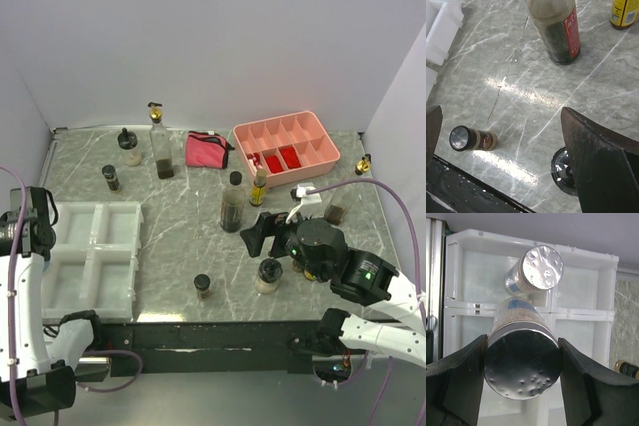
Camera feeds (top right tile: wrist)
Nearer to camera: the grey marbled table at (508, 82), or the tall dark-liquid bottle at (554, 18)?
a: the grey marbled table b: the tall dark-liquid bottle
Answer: b
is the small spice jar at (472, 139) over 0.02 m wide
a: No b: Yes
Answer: b
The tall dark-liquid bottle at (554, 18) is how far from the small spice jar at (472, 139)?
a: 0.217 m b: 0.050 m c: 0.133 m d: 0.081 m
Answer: a
